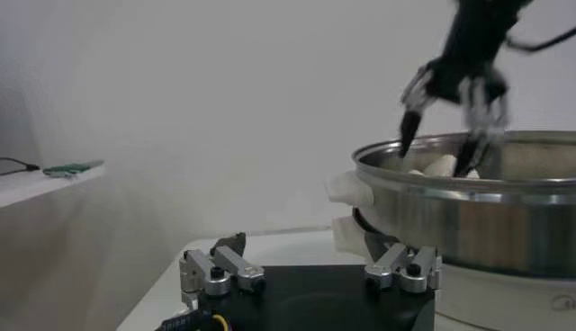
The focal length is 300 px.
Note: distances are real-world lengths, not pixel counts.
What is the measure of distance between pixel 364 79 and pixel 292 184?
0.910 feet

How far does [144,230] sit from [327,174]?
46.6 cm

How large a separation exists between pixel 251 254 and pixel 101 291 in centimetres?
46.6

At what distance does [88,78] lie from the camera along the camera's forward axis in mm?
647

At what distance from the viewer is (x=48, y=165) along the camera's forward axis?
0.694 m

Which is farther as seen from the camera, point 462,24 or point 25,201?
point 25,201

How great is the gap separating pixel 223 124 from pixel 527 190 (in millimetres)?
562

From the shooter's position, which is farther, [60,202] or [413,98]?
[60,202]

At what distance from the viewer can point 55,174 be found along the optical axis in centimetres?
49.9

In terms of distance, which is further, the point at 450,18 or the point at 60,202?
the point at 60,202

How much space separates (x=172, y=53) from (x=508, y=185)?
2.093 ft

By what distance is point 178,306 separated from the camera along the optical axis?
470 mm

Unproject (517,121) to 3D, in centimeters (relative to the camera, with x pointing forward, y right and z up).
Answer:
(62.7, 48.5, 9.9)

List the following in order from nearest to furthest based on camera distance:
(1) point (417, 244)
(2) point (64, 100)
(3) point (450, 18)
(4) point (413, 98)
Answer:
(1) point (417, 244)
(4) point (413, 98)
(3) point (450, 18)
(2) point (64, 100)

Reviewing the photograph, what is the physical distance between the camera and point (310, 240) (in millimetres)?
649

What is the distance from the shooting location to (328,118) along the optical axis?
64.1cm

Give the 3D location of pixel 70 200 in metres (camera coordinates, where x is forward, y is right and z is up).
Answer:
(0.713, -0.536, -0.077)

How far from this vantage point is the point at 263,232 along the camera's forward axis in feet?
2.324

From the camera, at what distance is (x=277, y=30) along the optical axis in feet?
1.985

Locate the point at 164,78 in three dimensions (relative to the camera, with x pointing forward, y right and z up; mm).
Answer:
(639, -275, 195)

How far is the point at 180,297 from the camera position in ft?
1.617

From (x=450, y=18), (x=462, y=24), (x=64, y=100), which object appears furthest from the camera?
(x=64, y=100)

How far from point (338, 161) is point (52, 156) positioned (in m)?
0.670
